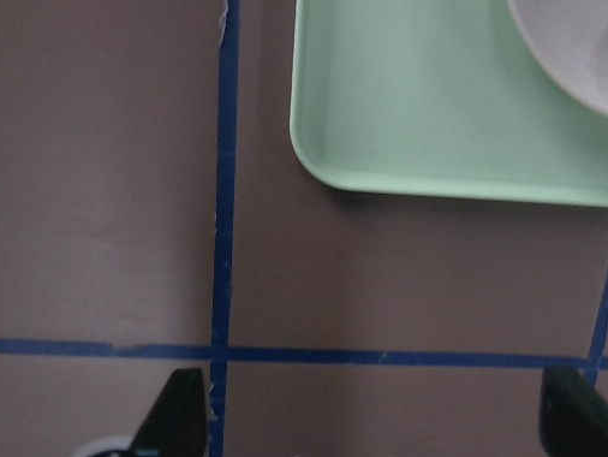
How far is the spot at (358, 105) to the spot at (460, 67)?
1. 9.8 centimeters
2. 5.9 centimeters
2
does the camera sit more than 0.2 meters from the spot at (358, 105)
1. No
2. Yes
2
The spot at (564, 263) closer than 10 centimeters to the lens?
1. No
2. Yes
1
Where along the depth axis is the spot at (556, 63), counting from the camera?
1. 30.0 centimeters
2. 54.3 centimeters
1
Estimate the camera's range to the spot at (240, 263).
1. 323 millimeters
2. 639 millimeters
1
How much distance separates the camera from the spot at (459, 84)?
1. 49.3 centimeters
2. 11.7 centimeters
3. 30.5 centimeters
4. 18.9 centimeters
3
